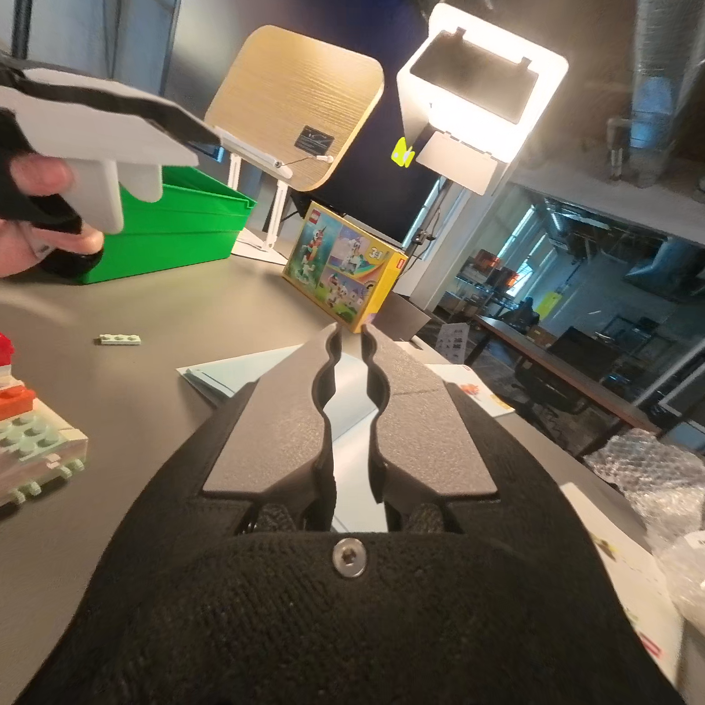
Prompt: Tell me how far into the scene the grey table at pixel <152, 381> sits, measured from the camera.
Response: 0.211 m.

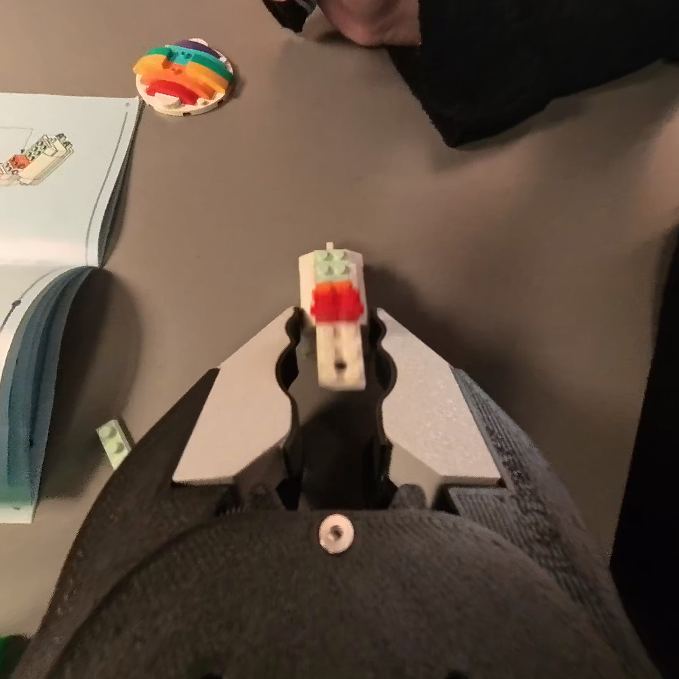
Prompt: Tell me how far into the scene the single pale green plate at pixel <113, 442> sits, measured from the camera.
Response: 0.129 m.

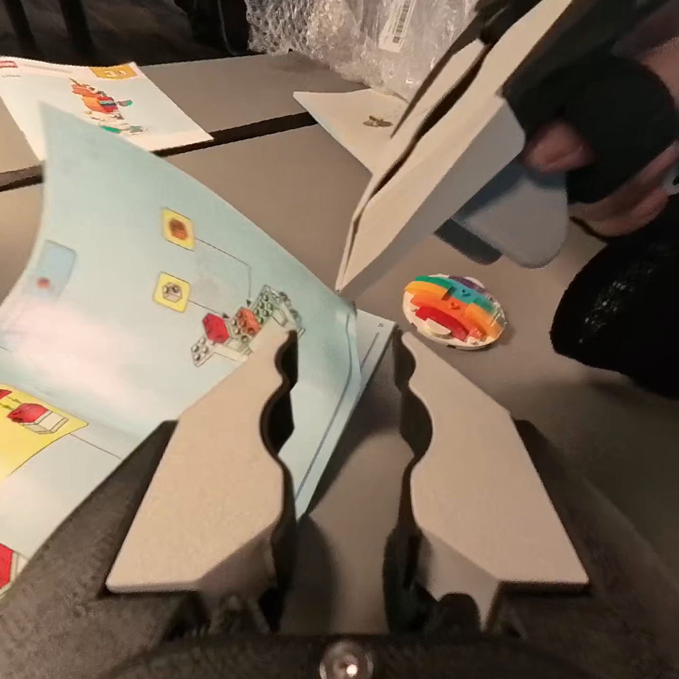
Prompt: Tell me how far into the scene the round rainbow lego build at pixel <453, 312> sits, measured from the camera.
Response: 0.252 m.

